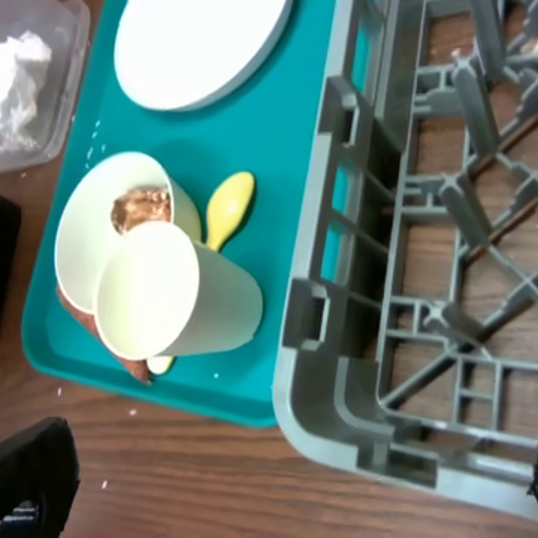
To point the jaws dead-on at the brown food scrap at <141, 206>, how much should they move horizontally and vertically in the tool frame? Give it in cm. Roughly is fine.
13 cm left, 4 cm down.
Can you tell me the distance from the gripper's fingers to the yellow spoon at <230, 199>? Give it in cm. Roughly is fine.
About 27 cm.
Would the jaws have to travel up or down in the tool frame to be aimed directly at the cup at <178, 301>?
Down.
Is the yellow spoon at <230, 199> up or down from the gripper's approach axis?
Down.
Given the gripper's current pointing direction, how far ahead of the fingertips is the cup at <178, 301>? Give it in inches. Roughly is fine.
About 6 in.
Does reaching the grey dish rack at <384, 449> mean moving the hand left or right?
Right.
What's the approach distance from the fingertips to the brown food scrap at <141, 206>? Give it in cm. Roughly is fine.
About 29 cm.
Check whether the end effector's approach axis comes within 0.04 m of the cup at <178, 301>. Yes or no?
No.
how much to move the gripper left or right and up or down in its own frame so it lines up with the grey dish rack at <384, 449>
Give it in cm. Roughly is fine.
3 cm right, 7 cm down.
